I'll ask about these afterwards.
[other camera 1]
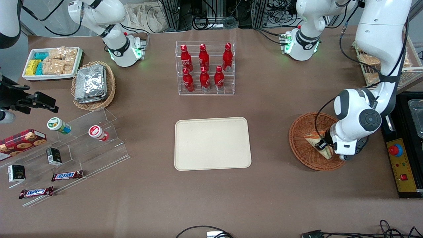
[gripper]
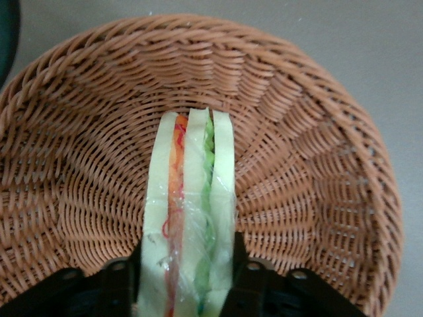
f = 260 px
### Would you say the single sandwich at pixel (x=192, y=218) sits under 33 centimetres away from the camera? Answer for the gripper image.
Yep.

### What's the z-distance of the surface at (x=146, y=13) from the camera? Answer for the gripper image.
19.5 centimetres.

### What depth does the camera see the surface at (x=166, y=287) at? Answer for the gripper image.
12.3 centimetres.

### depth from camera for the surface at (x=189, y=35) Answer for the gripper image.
14.2 centimetres.

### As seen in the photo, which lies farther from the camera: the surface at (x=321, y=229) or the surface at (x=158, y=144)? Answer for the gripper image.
The surface at (x=321, y=229).

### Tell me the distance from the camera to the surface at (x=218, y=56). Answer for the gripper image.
15.4 centimetres.

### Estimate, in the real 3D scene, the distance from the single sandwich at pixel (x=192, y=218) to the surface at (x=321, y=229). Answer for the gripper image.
12.0 centimetres.

